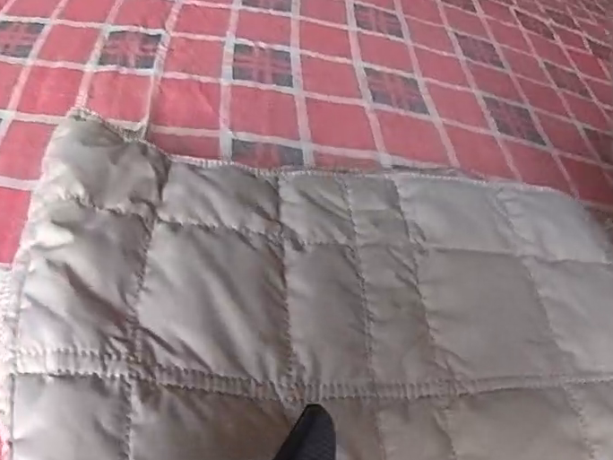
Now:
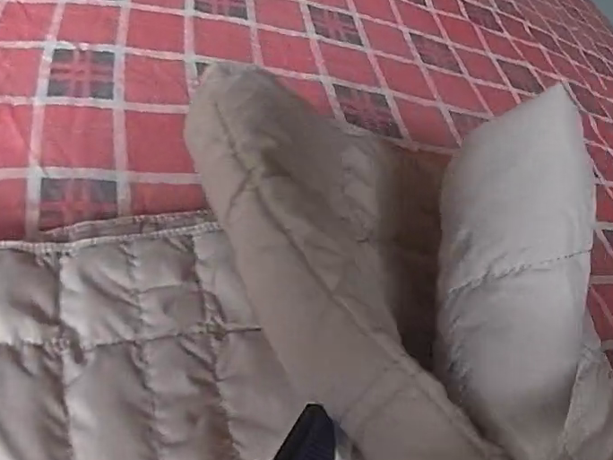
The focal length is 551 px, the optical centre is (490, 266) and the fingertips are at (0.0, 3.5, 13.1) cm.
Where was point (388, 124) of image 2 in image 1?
[533, 133]
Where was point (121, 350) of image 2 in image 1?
[336, 248]
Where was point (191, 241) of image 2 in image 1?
[394, 184]
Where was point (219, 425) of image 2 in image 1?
[418, 314]
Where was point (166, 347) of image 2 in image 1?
[376, 251]
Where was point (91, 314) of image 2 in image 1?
[310, 219]
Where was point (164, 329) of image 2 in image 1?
[374, 239]
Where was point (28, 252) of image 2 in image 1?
[248, 171]
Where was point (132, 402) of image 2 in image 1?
[345, 284]
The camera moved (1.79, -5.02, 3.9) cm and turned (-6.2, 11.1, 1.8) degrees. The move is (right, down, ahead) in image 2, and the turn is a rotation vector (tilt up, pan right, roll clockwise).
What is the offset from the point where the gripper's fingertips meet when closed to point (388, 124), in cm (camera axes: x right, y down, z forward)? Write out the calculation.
In image 1: (533, 133)
Lens distortion: small
Without the rotation = (533, 133) rotated by (6.2, -11.1, -1.8) degrees = (420, 67)
Disparity in y = 67 - 124 = -57 px
Pixels from centre = 67 - 266 = -199 px
Depth = (focal length * move down - pixels from centre * move ahead) / disparity = (551 * (-5.02) - (-199) * 3.9) / (-57) = (-2766.02 - (-776.1)) / (-57) = -1989.92 / (-57) = 34.9 cm
Right of the camera ≈ -6.7 cm
Down from the camera ≈ -9.4 cm
From the fingertips = (right, down, depth) - fingertips = (-6.7, -9.4, 34.9) - (0.0, 3.5, 13.1) = (-6.7, -12.9, 21.8) cm
Between the fingers? no
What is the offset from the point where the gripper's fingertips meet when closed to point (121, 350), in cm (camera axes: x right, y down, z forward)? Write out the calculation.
In image 1: (336, 248)
Lens distortion: too large to triangulate
Estimated depth ≈ 14.6 cm
Right of the camera ≈ -11.8 cm
Down from the camera ≈ 2.7 cm
From the fingertips = (right, down, depth) - fingertips = (-11.8, 2.7, 14.6) - (0.0, 3.5, 13.1) = (-11.8, -0.8, 1.5) cm
Between the fingers? no
